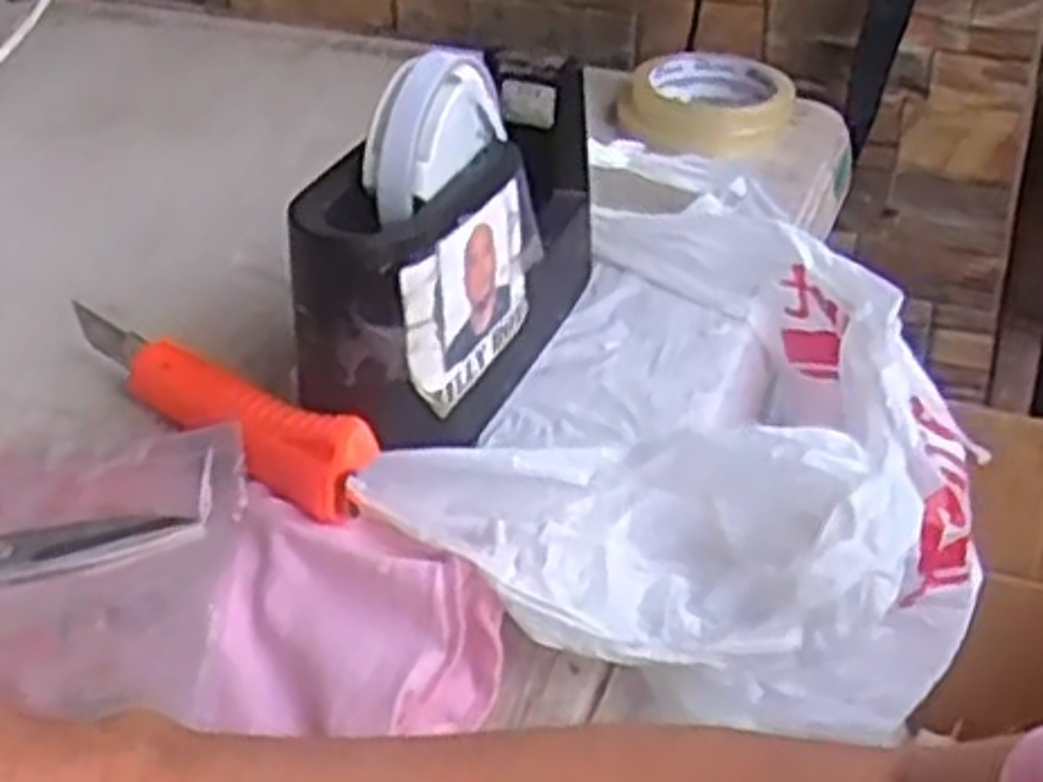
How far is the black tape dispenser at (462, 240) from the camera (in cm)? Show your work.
Opposite edges: (486, 53), (486, 427)
Real size parallel to the image plane ≈ 14.5 cm
Size in the image = 427 − 53 = 374 px
Focal length ≈ 1330 px
Depth = focal length × real size / size in the image = 1330 × 14.5 / 374 = 51.6 cm
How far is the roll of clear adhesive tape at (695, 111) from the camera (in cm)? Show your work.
Opposite edges: (617, 92), (794, 113)
Real size parallel to the image plane ≈ 9.9 cm
Size in the image = √((794 − 617)² + (113 − 92)²) = 178 px
Depth = focal length × real size / size in the image = 1330 × 9.9 / 178 = 74.0 cm
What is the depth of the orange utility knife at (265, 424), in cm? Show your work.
Opposite edges: (80, 328), (378, 453)
Real size parallel to the image plane ≈ 12.0 cm
Size in the image = √((378 − 80)² + (453 − 328)²) = 323 px
Depth = focal length × real size / size in the image = 1330 × 12.0 / 323 = 49.4 cm
